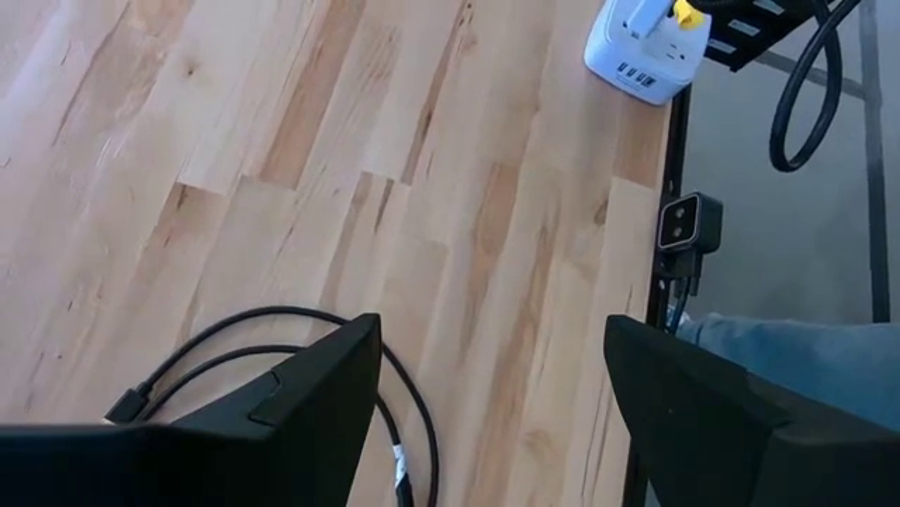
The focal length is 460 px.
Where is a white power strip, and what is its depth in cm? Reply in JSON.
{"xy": [651, 64], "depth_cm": 41.7}
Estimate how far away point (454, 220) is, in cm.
38.6
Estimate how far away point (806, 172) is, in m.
1.536
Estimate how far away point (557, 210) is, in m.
0.409
